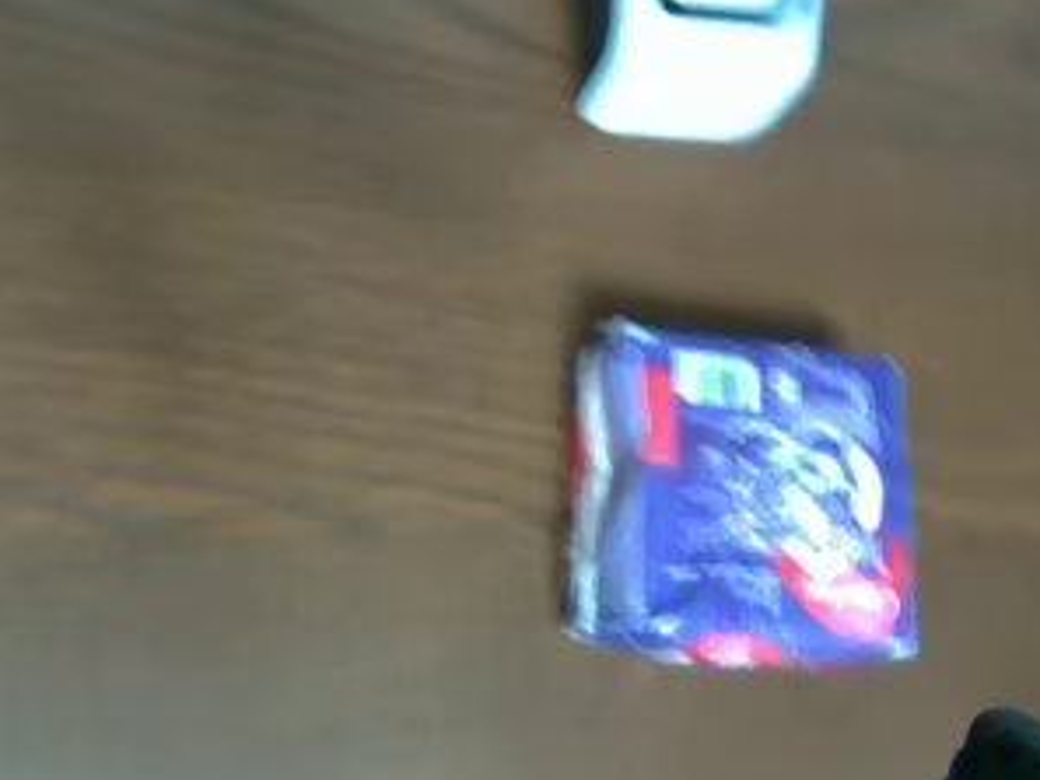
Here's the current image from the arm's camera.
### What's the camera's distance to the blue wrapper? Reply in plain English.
42.3cm or so.

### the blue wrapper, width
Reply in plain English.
Around 13.2cm, I'd say.

